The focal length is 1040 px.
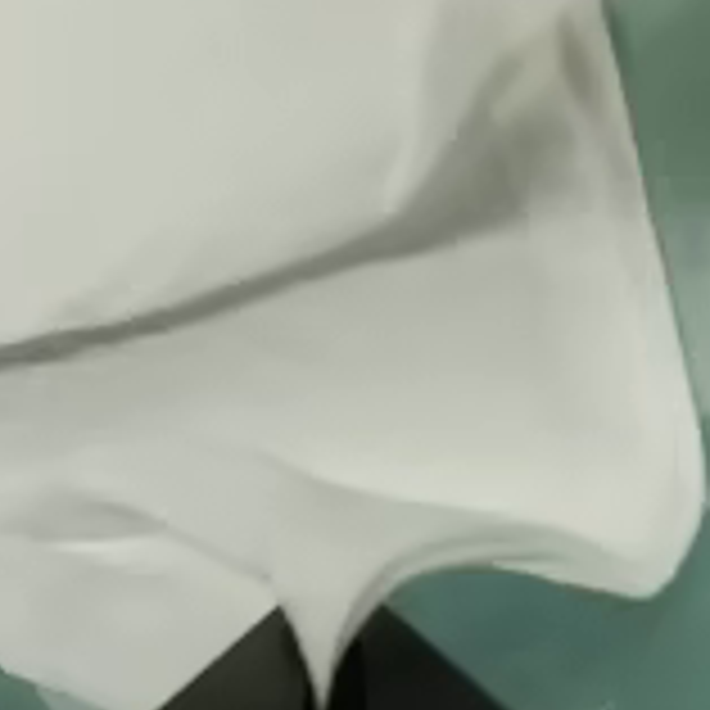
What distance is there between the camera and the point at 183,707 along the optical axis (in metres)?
0.135

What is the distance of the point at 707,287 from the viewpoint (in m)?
0.212

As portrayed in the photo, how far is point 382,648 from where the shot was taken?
0.159 metres

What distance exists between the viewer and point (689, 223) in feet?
0.689

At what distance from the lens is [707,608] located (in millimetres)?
236

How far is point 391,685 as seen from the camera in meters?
0.145

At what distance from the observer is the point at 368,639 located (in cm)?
16.3

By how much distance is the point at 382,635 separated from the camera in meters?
0.165
